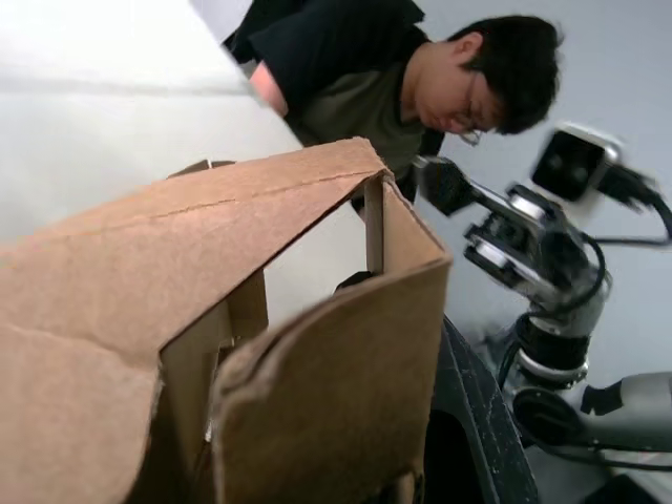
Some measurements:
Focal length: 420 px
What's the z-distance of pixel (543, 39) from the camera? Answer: 29.7 inches
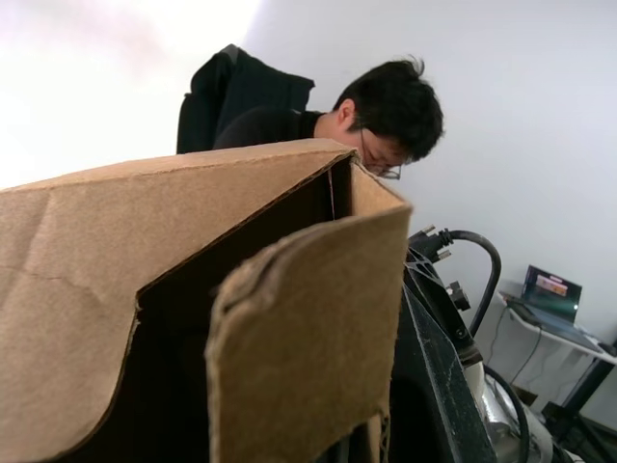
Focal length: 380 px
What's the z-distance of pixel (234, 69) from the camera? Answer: 45.8 inches
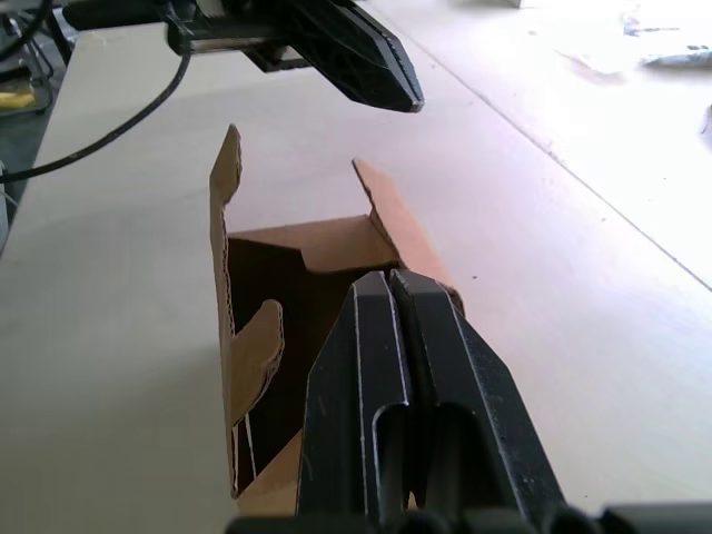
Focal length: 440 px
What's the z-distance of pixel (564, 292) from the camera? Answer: 9.0 inches
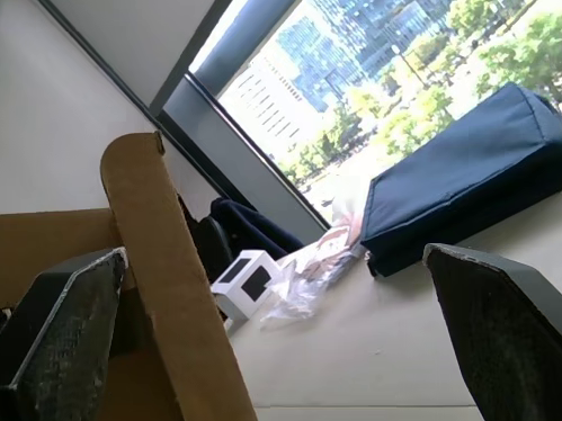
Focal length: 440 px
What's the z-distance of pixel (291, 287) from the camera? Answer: 25.2 inches
